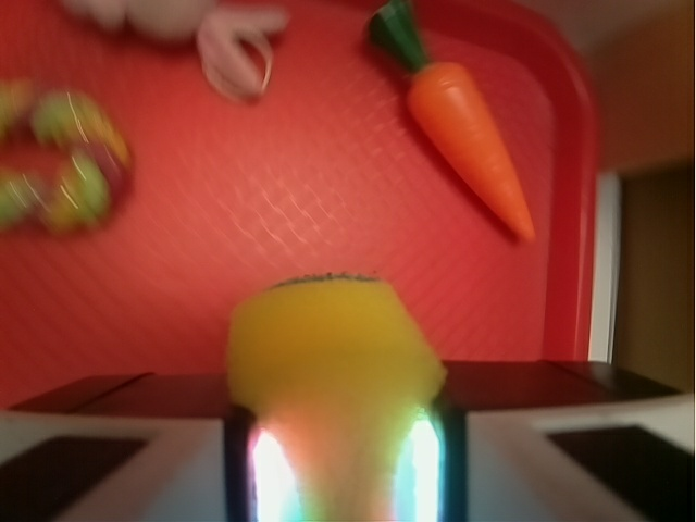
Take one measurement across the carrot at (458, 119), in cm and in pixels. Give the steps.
Physical span ≈ 3.5 cm
Endpoints: (429, 138), (485, 103)
Apparent span = √((485 − 429)² + (138 − 103)²) = 66 px
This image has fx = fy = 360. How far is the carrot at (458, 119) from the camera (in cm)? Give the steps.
Depth = focal length × physical span / apparent span = 360 × 3.5 / 66 = 19.1 cm
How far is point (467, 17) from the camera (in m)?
0.196
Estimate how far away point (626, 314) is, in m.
0.232
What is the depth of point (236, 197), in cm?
18.0
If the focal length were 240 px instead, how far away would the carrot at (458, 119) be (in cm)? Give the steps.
Depth = focal length × physical span / apparent span = 240 × 3.5 / 66 = 12.7 cm
